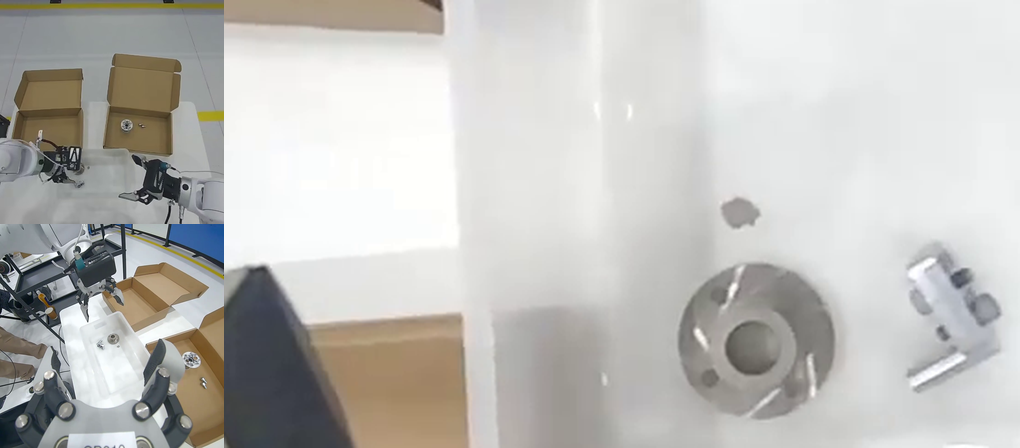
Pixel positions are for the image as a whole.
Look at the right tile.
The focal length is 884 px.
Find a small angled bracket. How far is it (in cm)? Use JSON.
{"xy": [952, 313], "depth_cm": 30.4}
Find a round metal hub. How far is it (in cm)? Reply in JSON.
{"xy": [757, 340], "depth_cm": 30.6}
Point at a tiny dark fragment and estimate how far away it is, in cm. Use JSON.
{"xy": [737, 216], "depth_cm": 31.4}
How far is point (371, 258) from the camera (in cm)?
33.3
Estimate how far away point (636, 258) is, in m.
0.320
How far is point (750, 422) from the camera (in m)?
0.320
